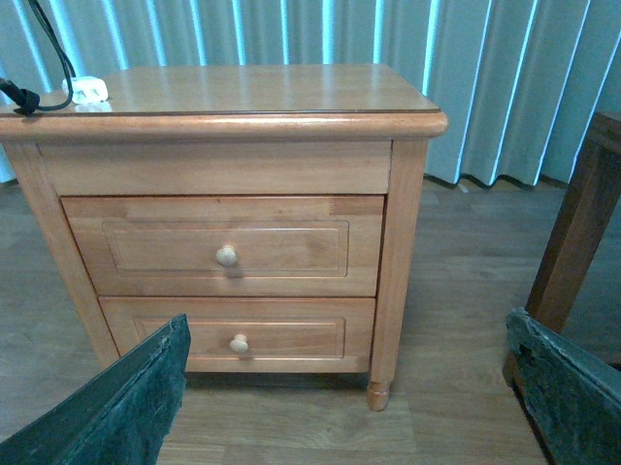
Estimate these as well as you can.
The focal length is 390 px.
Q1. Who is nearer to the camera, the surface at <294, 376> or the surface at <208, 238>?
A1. I'd say the surface at <208, 238>.

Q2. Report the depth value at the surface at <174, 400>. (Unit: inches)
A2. Approximately 3.5 in.

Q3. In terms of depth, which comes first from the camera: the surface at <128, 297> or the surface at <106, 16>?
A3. The surface at <128, 297> is in front.

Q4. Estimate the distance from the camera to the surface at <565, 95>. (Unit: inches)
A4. I'd say 47.6 in.

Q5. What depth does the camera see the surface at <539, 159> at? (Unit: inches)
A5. About 50.4 in from the camera.

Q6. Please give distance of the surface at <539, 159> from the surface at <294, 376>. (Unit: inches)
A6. Just about 43.6 in.

